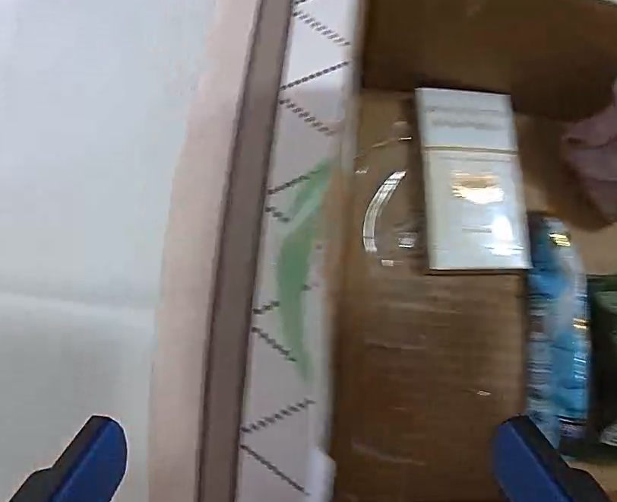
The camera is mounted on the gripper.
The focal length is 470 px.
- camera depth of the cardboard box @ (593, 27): 17 centimetres
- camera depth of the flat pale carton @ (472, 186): 23 centimetres
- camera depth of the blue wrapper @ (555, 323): 22 centimetres
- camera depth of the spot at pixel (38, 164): 27 centimetres
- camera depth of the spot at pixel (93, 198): 26 centimetres
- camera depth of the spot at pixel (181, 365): 25 centimetres
